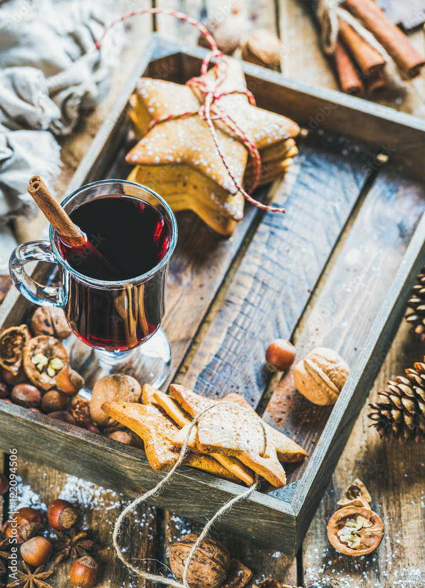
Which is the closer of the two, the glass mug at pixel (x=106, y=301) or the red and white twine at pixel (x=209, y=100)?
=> The glass mug is nearer the lens.
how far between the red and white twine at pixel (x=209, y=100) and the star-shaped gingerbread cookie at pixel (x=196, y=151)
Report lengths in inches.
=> approx 1.5 in
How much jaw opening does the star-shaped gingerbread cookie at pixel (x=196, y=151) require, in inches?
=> Somewhere near 4.4 in.
